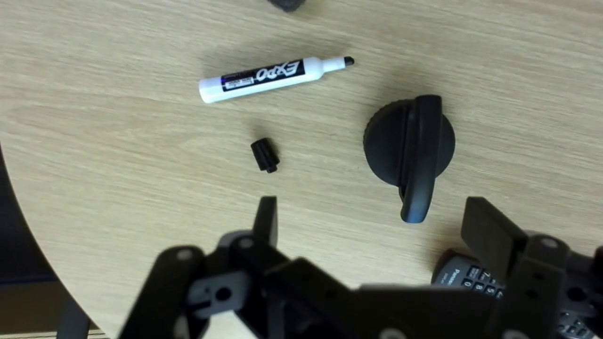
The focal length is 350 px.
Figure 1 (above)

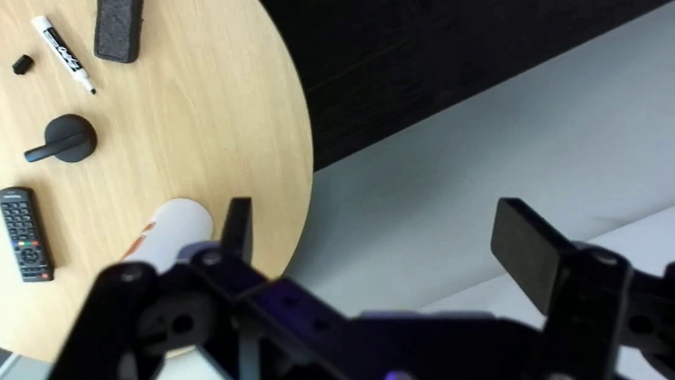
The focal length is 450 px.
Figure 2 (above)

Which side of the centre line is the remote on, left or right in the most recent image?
left

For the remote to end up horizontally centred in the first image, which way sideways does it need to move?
left

